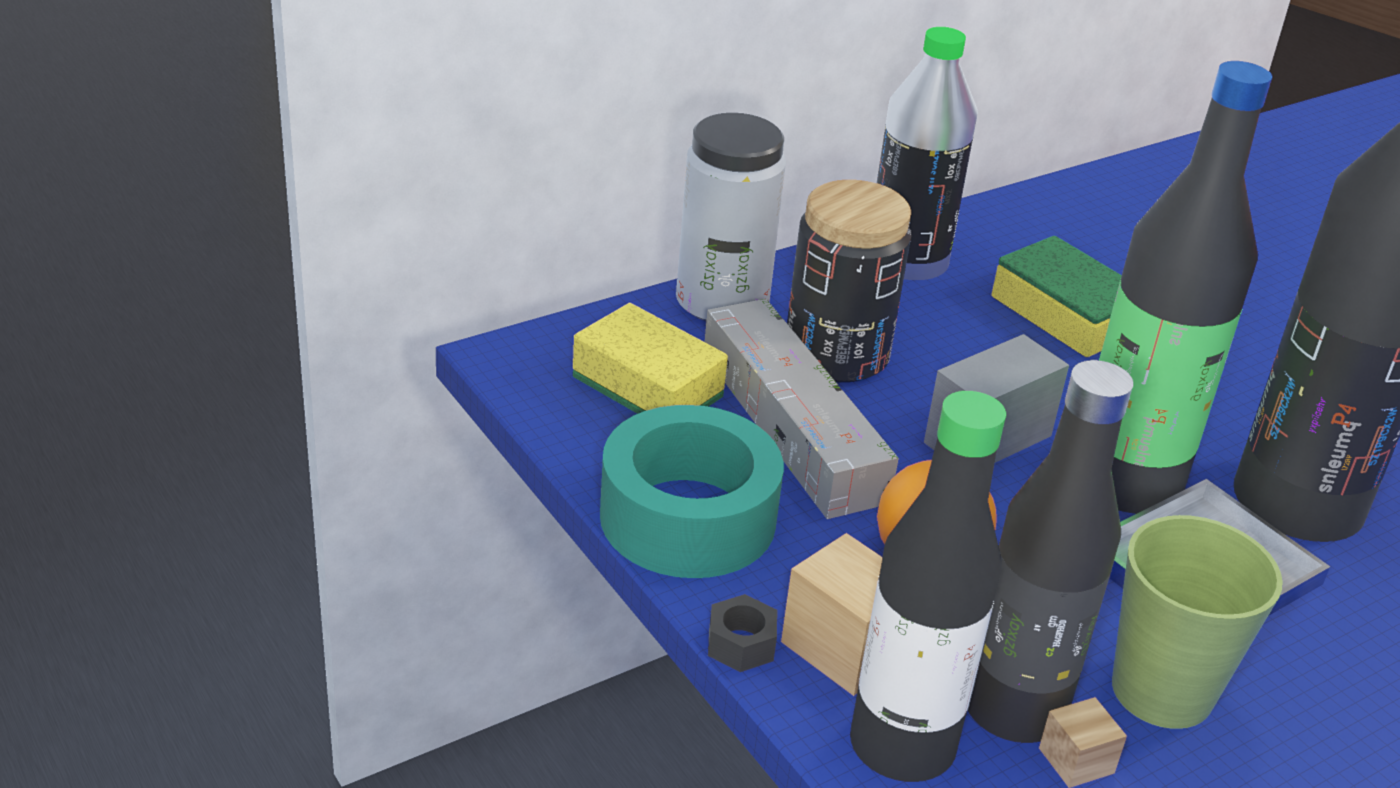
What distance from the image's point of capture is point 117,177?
2.751 meters

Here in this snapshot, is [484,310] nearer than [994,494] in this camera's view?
No

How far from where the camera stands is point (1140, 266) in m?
1.028

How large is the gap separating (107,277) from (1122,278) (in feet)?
6.106

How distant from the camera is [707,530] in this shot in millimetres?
1011

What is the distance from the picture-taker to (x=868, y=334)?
118.1cm

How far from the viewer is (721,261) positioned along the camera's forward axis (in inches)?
47.99

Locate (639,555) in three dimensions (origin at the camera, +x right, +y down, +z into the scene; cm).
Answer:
(-3.7, 9.9, 103.3)

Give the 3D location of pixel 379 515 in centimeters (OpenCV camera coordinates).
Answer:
(-30.4, 11.5, 159.9)

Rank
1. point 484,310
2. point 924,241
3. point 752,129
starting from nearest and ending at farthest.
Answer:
point 752,129
point 924,241
point 484,310

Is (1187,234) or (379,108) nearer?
(1187,234)

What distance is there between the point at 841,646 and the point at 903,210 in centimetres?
34.2

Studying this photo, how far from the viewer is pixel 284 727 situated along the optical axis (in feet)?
6.041

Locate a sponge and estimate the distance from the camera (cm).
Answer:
(647, 362), 114.8 cm

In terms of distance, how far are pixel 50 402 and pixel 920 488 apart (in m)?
1.604

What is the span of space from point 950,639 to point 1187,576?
0.200 metres

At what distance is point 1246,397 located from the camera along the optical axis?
1233mm

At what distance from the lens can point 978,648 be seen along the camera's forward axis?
871 mm

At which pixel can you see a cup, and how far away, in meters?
(1178, 640), 0.912 meters
